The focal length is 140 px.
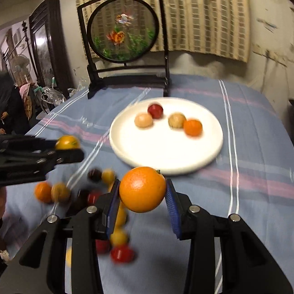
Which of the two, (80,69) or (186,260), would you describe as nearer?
(186,260)

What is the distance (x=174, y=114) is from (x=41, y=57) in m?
1.89

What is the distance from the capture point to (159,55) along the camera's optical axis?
0.97 m

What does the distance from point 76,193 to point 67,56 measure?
171.7cm

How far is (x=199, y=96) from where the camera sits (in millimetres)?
438

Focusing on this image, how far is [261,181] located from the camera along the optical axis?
19.6 centimetres

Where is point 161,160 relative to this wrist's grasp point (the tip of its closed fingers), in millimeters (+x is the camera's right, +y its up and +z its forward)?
(30, 11, 143)

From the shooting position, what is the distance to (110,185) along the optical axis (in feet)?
0.79

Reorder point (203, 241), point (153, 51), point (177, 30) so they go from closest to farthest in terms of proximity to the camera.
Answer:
point (203, 241)
point (177, 30)
point (153, 51)

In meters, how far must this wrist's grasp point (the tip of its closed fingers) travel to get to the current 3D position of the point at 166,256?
0.12

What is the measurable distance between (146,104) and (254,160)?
0.32m

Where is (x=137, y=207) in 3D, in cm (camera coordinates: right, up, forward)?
(-0.7, -4.4, 9.6)

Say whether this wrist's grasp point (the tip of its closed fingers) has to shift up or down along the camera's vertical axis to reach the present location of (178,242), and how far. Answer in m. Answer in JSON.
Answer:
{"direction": "down", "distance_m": 0.100}

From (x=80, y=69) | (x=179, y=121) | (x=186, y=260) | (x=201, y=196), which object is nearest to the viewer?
(x=186, y=260)

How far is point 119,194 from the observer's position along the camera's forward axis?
10.6cm

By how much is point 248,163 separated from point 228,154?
1.95 inches

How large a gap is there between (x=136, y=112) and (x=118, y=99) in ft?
0.48

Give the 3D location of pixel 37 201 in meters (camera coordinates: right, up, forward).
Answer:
(-0.239, -0.120, 0.216)

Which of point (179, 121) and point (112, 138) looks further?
point (179, 121)

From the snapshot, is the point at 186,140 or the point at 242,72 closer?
the point at 186,140

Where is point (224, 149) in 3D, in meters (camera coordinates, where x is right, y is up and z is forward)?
(0.171, -0.005, 0.272)

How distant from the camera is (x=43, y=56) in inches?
41.95

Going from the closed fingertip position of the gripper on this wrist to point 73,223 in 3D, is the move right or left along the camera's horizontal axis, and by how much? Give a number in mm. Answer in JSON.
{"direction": "left", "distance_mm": 43}

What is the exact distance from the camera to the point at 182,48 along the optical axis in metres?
0.84

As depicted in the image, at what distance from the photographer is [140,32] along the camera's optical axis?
379 millimetres

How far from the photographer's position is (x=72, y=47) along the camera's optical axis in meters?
1.11

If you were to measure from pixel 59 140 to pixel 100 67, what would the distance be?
4.544ft
